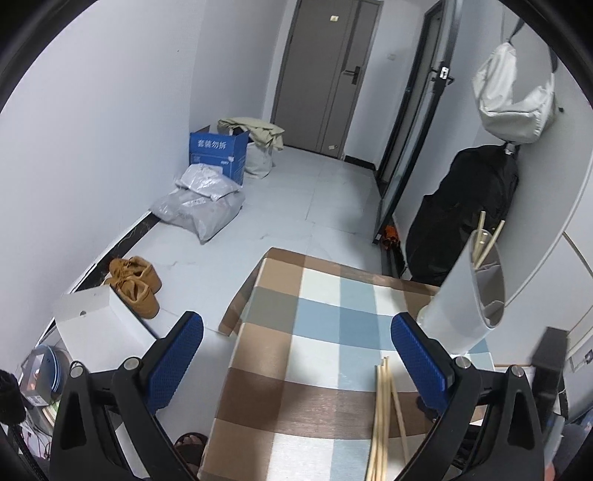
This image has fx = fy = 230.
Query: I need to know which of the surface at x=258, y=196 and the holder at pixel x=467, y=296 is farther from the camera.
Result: The surface at x=258, y=196
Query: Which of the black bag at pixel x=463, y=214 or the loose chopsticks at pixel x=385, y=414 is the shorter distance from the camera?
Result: The loose chopsticks
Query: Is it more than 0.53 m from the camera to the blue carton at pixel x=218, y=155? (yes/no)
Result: Yes
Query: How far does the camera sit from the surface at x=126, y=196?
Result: About 0.746 m
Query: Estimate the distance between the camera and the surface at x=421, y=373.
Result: About 0.071 m
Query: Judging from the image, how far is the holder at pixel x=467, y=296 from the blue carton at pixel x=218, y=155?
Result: About 1.232 m
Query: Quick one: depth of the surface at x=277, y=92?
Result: About 1.967 m
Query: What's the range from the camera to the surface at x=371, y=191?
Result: About 1.838 m
